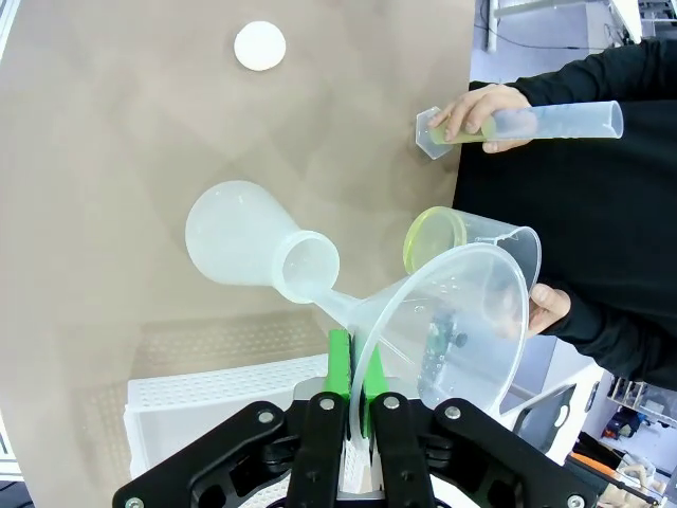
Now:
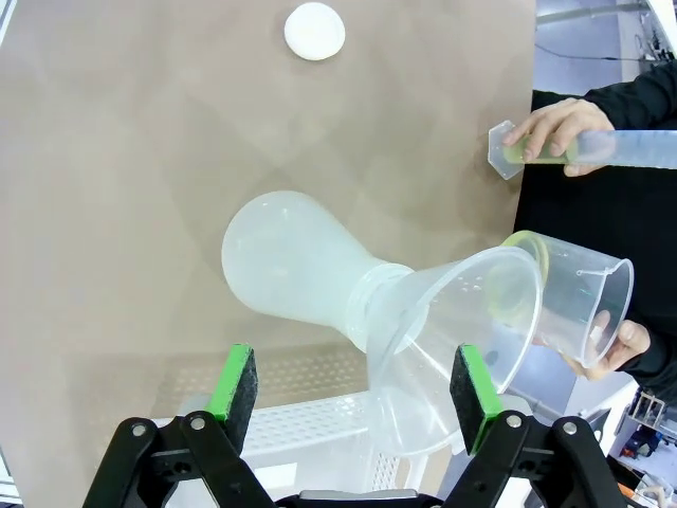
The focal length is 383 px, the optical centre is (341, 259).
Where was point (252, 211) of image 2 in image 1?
[210, 198]
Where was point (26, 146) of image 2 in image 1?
[24, 151]
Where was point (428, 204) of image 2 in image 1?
[366, 189]
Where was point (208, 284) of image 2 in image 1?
[176, 260]
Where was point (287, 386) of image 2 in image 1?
[246, 350]
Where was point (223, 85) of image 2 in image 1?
[183, 95]
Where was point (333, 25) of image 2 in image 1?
[275, 39]
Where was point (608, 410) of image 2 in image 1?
[573, 385]
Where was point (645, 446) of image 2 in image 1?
[627, 426]
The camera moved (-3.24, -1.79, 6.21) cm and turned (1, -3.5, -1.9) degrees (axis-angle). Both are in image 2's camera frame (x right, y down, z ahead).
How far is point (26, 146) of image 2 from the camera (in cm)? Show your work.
Same point in image 1: (24, 151)
Lens distortion: too large to triangulate
Depth by eye ~ 20.9 cm
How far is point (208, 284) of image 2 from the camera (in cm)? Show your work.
Same point in image 1: (176, 260)
Lens distortion: too large to triangulate
Depth by eye ~ 30.5 cm
